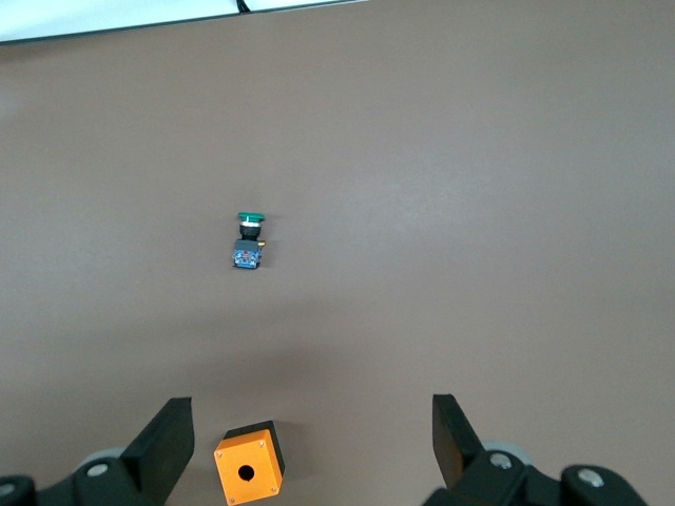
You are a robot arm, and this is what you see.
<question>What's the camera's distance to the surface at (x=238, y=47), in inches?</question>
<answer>Somewhere near 23.4 in.</answer>
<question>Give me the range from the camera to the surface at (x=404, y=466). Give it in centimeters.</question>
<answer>Close to 60.8 cm.</answer>
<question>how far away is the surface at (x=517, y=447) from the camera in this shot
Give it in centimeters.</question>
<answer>I'd say 60.3 cm.</answer>
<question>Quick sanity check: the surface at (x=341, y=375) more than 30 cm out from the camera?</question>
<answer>Yes</answer>
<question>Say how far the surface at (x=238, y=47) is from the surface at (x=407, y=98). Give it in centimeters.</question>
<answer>roughly 25.8 cm</answer>
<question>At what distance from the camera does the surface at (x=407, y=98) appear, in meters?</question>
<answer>It's roughly 0.591 m from the lens.</answer>
